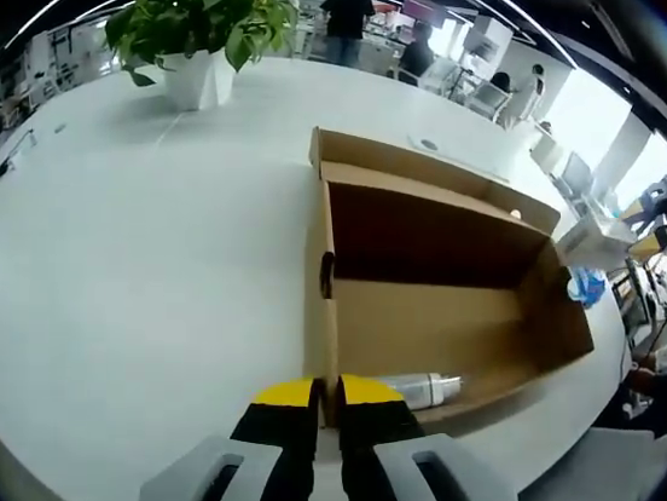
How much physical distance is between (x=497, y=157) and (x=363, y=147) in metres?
0.537

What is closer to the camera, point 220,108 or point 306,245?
point 306,245

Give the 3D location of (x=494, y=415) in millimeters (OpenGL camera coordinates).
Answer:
(164, -162, -178)

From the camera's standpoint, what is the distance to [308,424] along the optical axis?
69 mm

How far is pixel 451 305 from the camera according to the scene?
0.244m

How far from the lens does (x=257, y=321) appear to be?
0.194 metres

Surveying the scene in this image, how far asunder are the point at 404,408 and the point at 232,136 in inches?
15.70

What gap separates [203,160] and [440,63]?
8.514 feet

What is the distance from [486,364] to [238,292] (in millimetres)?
252

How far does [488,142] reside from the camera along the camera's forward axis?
2.196ft

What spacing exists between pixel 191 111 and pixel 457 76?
9.153 feet

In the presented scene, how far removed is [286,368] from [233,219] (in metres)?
0.157

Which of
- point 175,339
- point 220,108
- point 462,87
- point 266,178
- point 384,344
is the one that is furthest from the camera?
point 462,87

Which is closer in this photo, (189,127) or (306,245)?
(306,245)

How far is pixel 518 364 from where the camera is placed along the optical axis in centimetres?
21.5

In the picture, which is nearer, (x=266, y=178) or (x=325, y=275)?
(x=325, y=275)

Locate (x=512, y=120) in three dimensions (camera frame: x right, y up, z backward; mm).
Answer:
(2399, 1773, -2458)

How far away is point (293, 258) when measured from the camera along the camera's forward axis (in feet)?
0.779

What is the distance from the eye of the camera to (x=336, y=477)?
13.1 centimetres

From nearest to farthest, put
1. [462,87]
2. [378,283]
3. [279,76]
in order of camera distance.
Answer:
[378,283]
[279,76]
[462,87]

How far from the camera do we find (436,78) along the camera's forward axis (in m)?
1.980

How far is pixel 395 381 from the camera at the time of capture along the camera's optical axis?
0.159 meters

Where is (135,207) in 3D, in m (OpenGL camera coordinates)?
(-0.230, 0.054, -0.230)
